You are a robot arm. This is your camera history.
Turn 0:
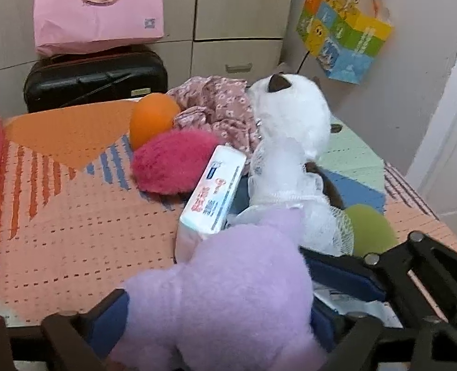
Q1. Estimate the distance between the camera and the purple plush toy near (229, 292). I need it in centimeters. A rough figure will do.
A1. Around 11 cm

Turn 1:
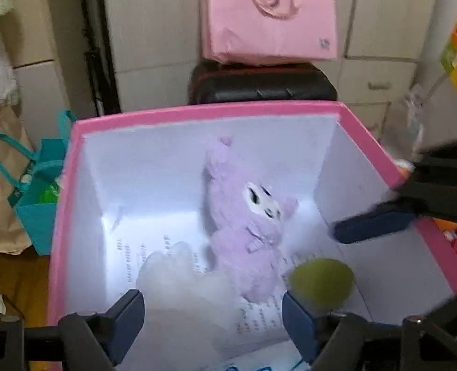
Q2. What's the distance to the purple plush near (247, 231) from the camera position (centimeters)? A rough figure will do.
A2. Around 24 cm

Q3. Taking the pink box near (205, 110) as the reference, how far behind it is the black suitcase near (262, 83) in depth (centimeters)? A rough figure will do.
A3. Around 53 cm

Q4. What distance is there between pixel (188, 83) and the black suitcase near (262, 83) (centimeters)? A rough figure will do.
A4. Around 23 cm

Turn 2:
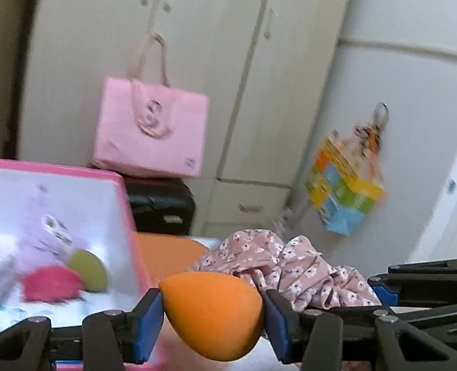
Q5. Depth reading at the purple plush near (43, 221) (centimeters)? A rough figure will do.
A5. Around 35 cm

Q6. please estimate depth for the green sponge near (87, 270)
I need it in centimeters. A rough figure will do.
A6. Around 34 cm

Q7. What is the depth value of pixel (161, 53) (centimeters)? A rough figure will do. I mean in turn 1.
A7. Around 84 cm

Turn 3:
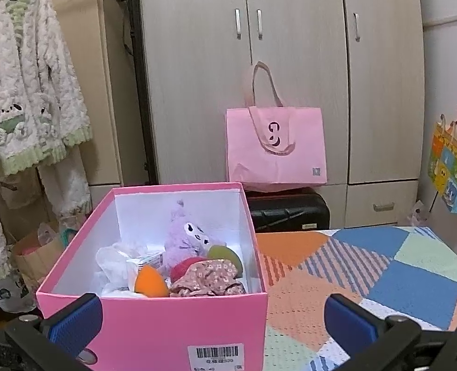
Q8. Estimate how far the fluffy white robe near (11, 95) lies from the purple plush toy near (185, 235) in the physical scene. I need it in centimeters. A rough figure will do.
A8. Around 70 cm

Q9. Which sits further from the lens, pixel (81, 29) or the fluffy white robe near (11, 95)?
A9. Pixel (81, 29)

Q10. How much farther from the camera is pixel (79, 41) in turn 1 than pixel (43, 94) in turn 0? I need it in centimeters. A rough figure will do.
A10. 29 cm

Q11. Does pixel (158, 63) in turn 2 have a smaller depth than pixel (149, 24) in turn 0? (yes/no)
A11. No

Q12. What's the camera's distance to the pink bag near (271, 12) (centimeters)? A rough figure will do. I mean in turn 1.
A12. Around 72 cm

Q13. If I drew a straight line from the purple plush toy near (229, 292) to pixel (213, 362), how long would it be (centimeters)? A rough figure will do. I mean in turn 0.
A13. Around 3 cm

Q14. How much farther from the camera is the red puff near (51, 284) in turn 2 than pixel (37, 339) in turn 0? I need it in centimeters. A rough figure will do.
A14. 21 cm

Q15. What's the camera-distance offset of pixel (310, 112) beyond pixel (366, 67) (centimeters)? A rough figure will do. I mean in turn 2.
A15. Around 19 cm

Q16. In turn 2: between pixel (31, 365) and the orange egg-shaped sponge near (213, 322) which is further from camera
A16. The orange egg-shaped sponge near (213, 322)

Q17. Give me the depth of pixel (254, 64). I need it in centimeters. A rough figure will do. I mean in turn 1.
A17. Around 81 cm

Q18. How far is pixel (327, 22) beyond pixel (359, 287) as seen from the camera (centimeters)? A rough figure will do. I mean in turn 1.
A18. Around 50 cm

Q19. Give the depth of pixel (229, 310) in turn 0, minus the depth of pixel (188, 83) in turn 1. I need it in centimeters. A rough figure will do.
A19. -80 cm

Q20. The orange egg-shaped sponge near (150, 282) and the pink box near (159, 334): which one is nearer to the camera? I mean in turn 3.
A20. The pink box

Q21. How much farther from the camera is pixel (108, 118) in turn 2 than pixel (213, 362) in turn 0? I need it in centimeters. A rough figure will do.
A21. 80 cm

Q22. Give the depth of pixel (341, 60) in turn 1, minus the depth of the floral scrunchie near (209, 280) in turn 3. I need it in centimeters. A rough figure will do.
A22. 63 cm

